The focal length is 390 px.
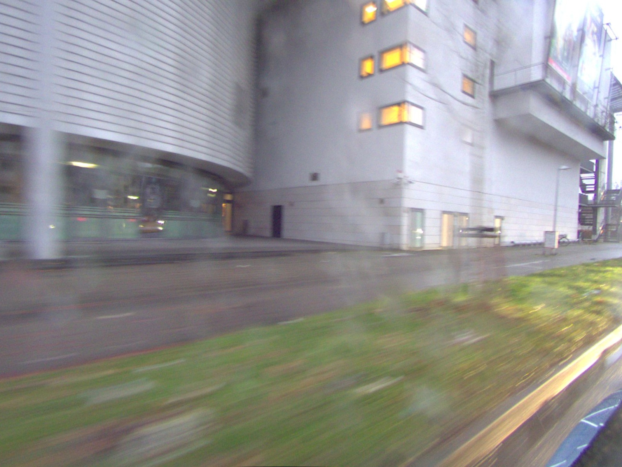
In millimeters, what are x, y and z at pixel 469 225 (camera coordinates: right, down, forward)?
(9831, -480, 24762)

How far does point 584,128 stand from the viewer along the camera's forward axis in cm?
3384

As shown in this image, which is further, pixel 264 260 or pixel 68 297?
pixel 264 260

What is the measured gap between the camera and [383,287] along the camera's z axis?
845cm

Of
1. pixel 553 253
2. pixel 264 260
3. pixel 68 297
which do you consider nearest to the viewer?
pixel 68 297

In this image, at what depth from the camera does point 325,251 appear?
15.7 m

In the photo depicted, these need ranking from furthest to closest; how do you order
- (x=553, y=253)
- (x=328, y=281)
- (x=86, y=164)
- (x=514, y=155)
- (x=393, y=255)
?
(x=514, y=155)
(x=553, y=253)
(x=393, y=255)
(x=86, y=164)
(x=328, y=281)

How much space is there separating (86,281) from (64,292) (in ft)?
3.37

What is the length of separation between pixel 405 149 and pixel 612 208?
48.0m

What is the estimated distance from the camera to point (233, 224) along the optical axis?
31601 mm

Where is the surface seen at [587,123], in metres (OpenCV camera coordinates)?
(23.32, -8.96, 34.39)

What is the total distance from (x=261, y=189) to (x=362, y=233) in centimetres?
1004

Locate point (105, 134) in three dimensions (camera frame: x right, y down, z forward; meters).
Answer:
(-6.58, -3.04, 11.89)

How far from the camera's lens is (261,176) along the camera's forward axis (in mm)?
28858

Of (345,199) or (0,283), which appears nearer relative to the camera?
(0,283)

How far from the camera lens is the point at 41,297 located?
588cm

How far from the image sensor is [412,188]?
20431 mm

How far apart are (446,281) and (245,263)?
538cm

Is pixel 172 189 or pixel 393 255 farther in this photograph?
pixel 172 189

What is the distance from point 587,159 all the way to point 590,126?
1224 cm

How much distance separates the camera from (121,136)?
1232cm

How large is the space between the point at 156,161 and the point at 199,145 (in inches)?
86.3

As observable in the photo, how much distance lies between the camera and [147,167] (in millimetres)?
15455
